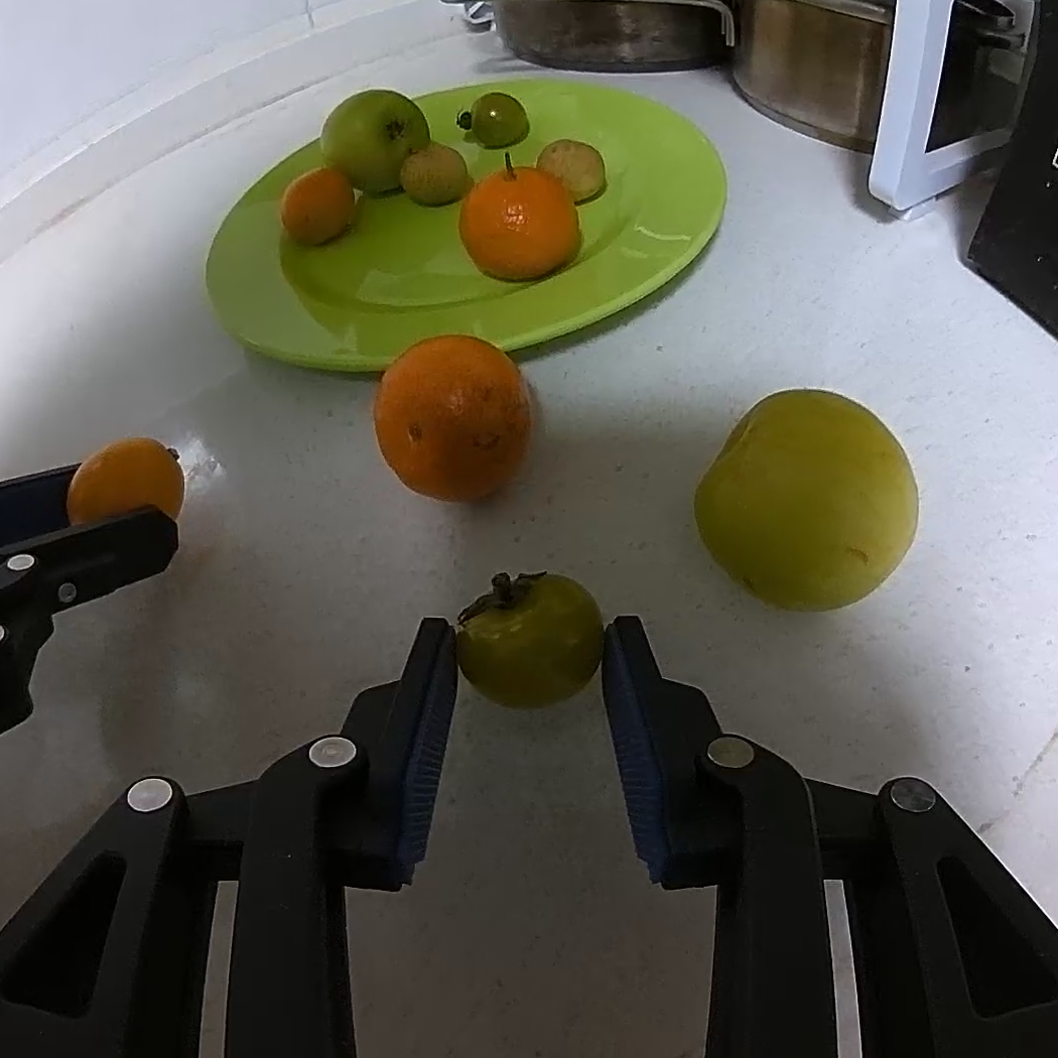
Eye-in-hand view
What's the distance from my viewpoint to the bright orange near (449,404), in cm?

Roughly 14.6 cm

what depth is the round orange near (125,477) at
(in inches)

Roughly 5.6 in

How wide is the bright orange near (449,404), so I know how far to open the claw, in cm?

Roughly 4.0 cm

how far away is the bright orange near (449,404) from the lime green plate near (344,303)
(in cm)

Roughly 9.9 cm

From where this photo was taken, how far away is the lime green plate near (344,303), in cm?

Roughly 21.8 cm

